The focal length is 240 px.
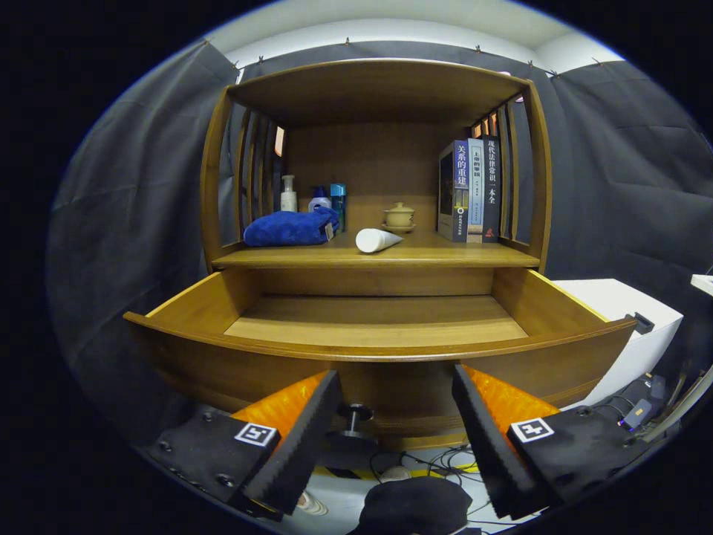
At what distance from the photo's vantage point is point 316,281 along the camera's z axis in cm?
50.2

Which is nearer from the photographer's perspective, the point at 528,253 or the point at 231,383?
the point at 231,383

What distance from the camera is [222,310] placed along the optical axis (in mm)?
383

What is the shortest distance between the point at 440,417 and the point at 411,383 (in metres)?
0.06

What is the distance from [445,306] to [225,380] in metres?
0.39

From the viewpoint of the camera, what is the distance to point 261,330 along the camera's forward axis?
0.39m

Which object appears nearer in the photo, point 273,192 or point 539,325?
point 539,325

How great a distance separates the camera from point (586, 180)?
2.384ft

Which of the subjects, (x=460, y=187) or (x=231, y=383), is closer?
(x=231, y=383)

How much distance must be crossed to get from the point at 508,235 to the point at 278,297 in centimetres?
51.7

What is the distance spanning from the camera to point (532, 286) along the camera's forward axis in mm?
300

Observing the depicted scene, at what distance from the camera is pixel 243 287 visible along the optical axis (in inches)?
17.93

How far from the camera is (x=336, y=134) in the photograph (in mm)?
626

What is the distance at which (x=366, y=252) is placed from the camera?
0.36m

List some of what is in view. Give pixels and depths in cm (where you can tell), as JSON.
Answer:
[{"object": "drawer", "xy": [375, 334], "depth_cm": 36.3}, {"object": "cabinet", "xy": [375, 89]}, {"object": "small lidded cup", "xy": [399, 215], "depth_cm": 58.0}, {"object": "white tube", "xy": [377, 241], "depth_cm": 36.1}, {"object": "folded blue cloth", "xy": [289, 228], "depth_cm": 46.2}, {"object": "white box", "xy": [626, 307]}]

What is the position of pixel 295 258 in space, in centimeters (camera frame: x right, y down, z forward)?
(-9.5, -1.6, 37.1)

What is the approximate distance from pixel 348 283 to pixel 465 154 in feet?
1.29

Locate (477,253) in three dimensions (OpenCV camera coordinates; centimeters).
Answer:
(19.7, -2.8, 36.5)
